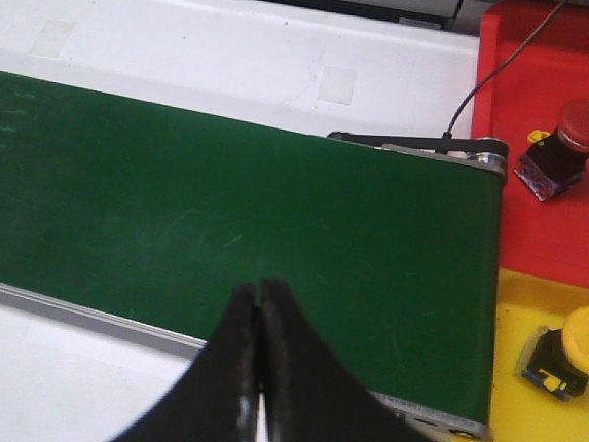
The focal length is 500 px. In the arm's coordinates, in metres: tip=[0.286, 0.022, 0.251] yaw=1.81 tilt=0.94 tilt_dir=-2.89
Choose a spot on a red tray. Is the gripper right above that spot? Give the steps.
Red tray: pixel (544, 233)
Where the gripper would land: (277, 428)
Gap right in the image ~ 0.198 m
Gap up in the image ~ 0.133 m
Image right, in the arm's axes = (cos(yaw), sin(yaw)) = (cos(1.81), sin(1.81)) = (-0.237, 0.972)
Image up, in the arm's axes = (-sin(yaw), cos(yaw)) = (-0.972, -0.237)
Move = gap right * image right + gap up * image up = 0.198 * (-0.237, 0.972) + 0.133 * (-0.972, -0.237) = (-0.176, 0.161) m
Target = tip + move = (0.286, 0.022) + (-0.176, 0.161) = (0.110, 0.183) m
Distance to move = sqrt((-0.176)**2 + 0.161**2) = 0.239 m
Lined up (within 0.02 m)? 0.239 >= 0.02, so no
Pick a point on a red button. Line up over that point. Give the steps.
Red button: pixel (574, 115)
Where the gripper would land: (277, 428)
Gap right in the image ~ 0.199 m
Gap up in the image ~ 0.178 m
Image right, in the arm's axes = (cos(yaw), sin(yaw)) = (cos(1.81), sin(1.81)) = (-0.237, 0.972)
Image up, in the arm's axes = (-sin(yaw), cos(yaw)) = (-0.972, -0.237)
Move = gap right * image right + gap up * image up = 0.199 * (-0.237, 0.972) + 0.178 * (-0.972, -0.237) = (-0.220, 0.151) m
Target = tip + move = (0.286, 0.022) + (-0.220, 0.151) = (0.066, 0.173) m
Distance to move = sqrt((-0.220)**2 + 0.151**2) = 0.267 m
Lined up to begin with (within 0.02 m)? 0.267 >= 0.02, so no
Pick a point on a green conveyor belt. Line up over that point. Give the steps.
Green conveyor belt: pixel (121, 206)
Where the gripper would land: (277, 428)
Gap right in the image ~ -0.093 m
Gap up in the image ~ 0.126 m
Image right, in the arm's axes = (cos(yaw), sin(yaw)) = (cos(1.81), sin(1.81)) = (-0.237, 0.972)
Image up, in the arm's axes = (-sin(yaw), cos(yaw)) = (-0.972, -0.237)
Move = gap right * image right + gap up * image up = -0.093 * (-0.237, 0.972) + 0.126 * (-0.972, -0.237) = (-0.100, -0.120) m
Target = tip + move = (0.286, 0.022) + (-0.100, -0.120) = (0.186, -0.098) m
Distance to move = sqrt((-0.100)**2 + (-0.120)**2) = 0.156 m
Lined up to begin with (within 0.02 m)? 0.156 >= 0.02, so no
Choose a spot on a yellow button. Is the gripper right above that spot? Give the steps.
Yellow button: pixel (576, 326)
Where the gripper would land: (277, 428)
Gap right in the image ~ 0.158 m
Gap up in the image ~ 0.044 m
Image right, in the arm's axes = (cos(yaw), sin(yaw)) = (cos(1.81), sin(1.81)) = (-0.237, 0.972)
Image up, in the arm's axes = (-sin(yaw), cos(yaw)) = (-0.972, -0.237)
Move = gap right * image right + gap up * image up = 0.158 * (-0.237, 0.972) + 0.044 * (-0.972, -0.237) = (-0.080, 0.143) m
Target = tip + move = (0.286, 0.022) + (-0.080, 0.143) = (0.206, 0.165) m
Distance to move = sqrt((-0.080)**2 + 0.143**2) = 0.164 m
Lined up (within 0.02 m)? 0.164 >= 0.02, so no
